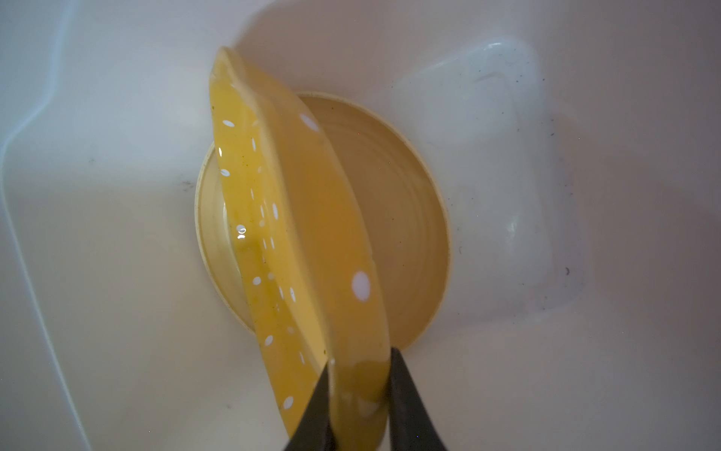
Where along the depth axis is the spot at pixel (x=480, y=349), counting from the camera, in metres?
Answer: 0.199 m
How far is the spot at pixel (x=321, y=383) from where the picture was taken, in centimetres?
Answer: 7.5 cm
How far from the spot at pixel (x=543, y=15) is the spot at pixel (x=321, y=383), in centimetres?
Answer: 22.7 cm
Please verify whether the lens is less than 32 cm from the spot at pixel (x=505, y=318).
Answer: yes
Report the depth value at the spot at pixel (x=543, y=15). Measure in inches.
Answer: 6.3 in
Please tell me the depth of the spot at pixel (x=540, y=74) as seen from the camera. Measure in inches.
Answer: 6.5 in
